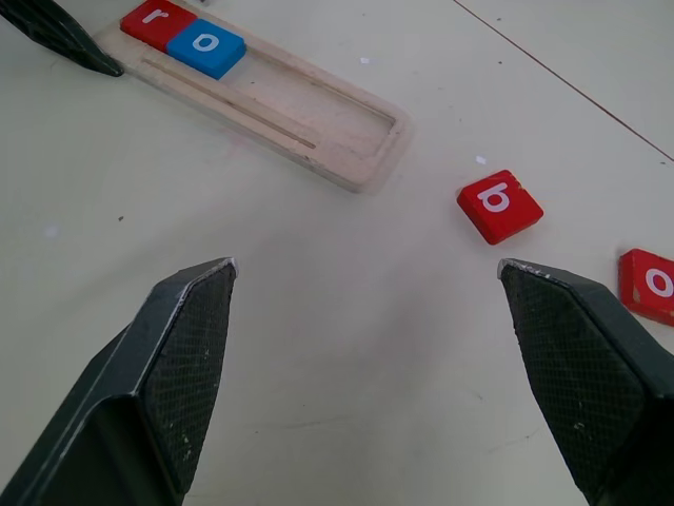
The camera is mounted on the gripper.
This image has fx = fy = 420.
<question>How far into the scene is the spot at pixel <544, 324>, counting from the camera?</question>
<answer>3.2 in.</answer>
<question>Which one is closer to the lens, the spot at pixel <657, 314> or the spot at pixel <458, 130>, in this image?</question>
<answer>The spot at pixel <657, 314>.</answer>
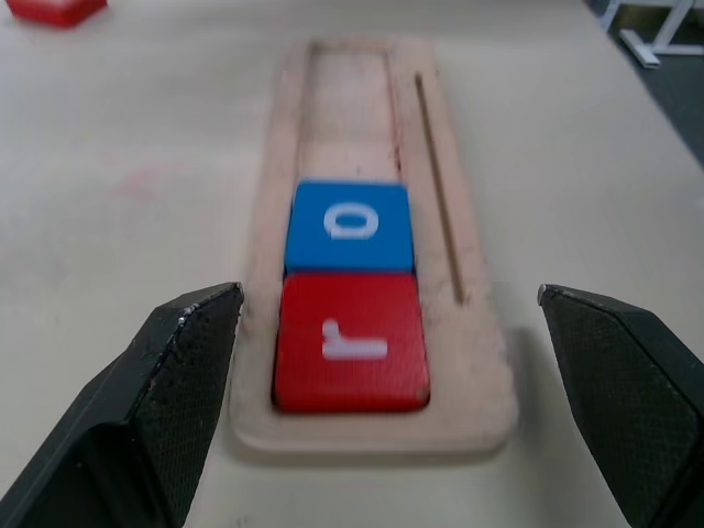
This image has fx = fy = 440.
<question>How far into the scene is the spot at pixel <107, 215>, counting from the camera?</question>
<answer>4.7 in.</answer>
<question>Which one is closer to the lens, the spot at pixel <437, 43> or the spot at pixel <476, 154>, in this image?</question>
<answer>The spot at pixel <476, 154>.</answer>
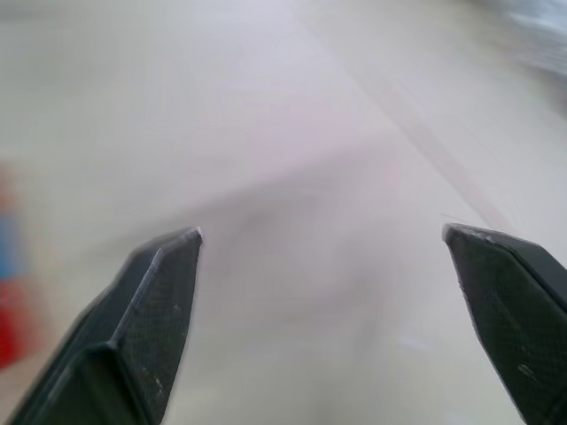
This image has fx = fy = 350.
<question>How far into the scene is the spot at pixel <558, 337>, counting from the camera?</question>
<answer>2.3 in.</answer>
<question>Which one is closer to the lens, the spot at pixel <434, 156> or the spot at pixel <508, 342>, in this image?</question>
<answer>The spot at pixel <508, 342>.</answer>
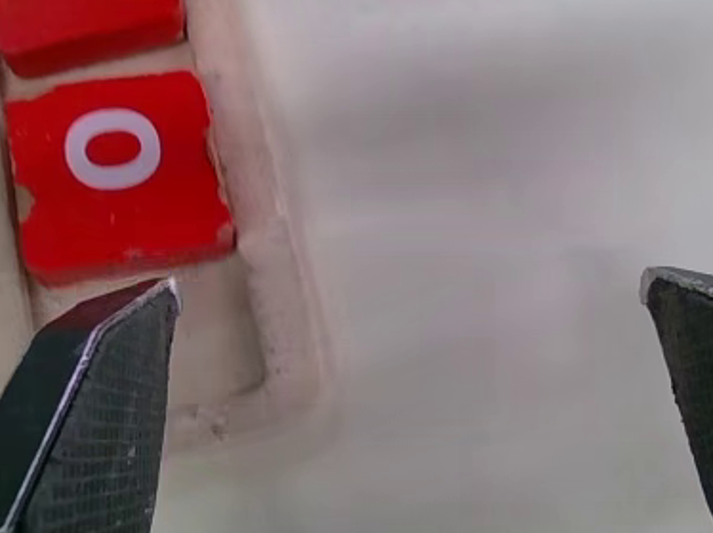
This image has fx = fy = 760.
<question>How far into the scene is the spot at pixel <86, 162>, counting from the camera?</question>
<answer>4.7 in.</answer>
